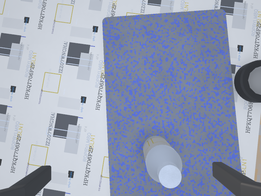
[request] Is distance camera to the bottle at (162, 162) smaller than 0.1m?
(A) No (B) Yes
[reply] A
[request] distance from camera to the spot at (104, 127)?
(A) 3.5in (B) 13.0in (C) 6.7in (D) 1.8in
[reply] B
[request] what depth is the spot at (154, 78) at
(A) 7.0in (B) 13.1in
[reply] B
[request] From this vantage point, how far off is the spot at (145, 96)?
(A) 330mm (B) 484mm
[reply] A
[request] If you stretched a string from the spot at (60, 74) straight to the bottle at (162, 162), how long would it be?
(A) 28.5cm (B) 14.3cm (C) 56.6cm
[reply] A
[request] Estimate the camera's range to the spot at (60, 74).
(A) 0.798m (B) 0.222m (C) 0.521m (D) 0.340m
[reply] D
